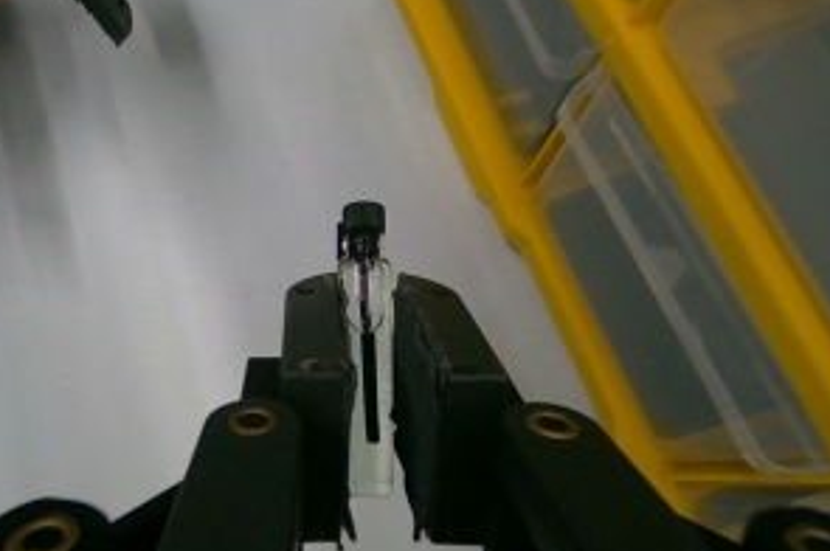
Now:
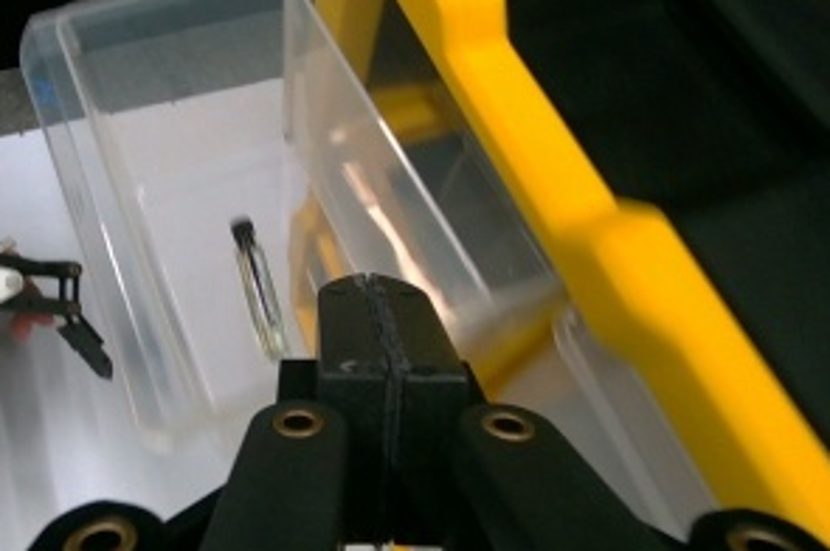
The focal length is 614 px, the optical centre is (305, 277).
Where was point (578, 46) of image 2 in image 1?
out of view
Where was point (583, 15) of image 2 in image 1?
out of view
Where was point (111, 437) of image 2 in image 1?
[142, 155]
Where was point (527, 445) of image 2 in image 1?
on the gripper
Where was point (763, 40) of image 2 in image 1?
out of view
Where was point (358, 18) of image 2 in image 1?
out of view
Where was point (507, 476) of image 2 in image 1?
on the gripper
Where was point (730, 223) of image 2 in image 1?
out of view
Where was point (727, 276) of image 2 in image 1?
out of view
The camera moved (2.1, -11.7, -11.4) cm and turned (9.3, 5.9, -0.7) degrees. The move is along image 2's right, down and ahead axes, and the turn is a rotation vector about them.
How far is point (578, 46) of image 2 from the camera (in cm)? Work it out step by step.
Match in image 1: out of view, so can't triangulate
Estimated depth ~ 15.0 cm
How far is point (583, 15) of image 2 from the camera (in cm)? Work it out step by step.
Match in image 1: out of view, so can't triangulate
Estimated depth ~ 15.4 cm
